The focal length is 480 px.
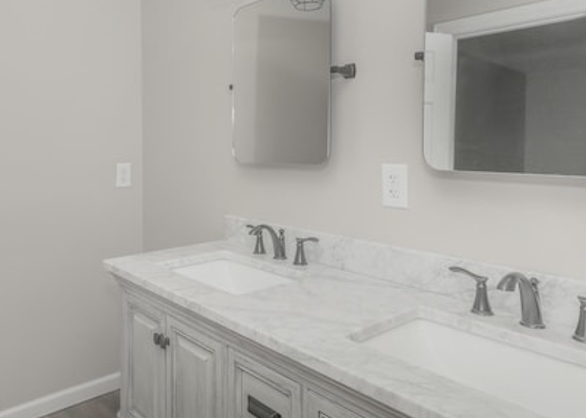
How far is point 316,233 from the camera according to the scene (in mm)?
1792

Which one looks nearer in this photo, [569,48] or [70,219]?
[569,48]

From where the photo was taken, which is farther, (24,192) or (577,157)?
(24,192)

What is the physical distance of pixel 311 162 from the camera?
1.75m

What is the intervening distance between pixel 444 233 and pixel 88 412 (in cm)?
207

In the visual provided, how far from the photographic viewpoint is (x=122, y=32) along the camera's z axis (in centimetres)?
257

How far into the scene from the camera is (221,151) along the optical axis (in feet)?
7.20

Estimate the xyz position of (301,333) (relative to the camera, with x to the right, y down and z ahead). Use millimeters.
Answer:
(18, 275, 1117)

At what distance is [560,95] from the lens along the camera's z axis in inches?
45.7

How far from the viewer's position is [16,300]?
237 centimetres

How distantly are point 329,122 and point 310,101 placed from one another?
12 centimetres

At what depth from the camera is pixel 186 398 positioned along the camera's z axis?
1477mm

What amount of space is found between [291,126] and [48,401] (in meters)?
1.89

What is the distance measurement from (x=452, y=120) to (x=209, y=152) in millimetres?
1228

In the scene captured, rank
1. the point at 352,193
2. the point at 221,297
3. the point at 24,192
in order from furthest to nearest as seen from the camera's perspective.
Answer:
the point at 24,192
the point at 352,193
the point at 221,297

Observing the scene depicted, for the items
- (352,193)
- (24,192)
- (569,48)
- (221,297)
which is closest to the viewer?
(569,48)

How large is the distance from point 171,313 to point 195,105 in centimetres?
116

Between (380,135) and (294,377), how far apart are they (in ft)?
2.68

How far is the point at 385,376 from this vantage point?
93 centimetres

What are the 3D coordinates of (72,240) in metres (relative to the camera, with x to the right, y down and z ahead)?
(-1.16, 0.16, 2.52)

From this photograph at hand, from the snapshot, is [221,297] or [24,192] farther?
[24,192]

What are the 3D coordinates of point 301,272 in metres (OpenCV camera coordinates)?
(0.03, 0.21, 1.66)

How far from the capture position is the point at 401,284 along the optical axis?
5.00ft
